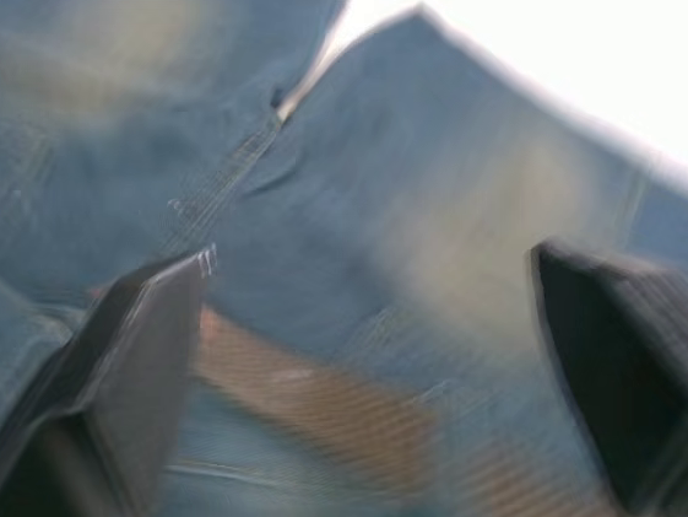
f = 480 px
The point at (455, 389) sits 0.194 metres from the camera.
The point at (226, 16) lies at roughly 0.324 metres from the camera.
The vector from the point at (17, 149) to the point at (226, 16) has a length of 0.164 metres.
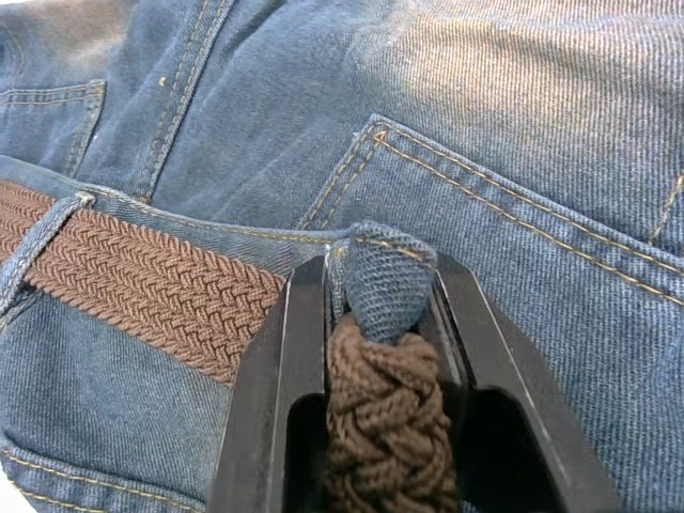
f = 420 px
The point at (202, 88) sits 0.162 metres from the camera.
The point at (415, 224) lies at roughly 0.107 metres from the camera.
The vector from the point at (106, 442) to the point at (202, 88) has a length of 0.125 metres.
